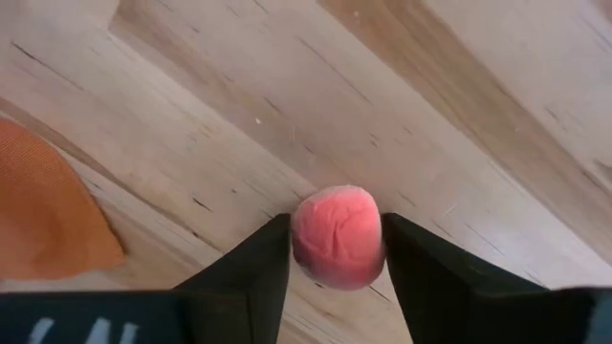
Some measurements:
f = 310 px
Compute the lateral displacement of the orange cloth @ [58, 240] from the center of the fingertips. 0.105 meters left
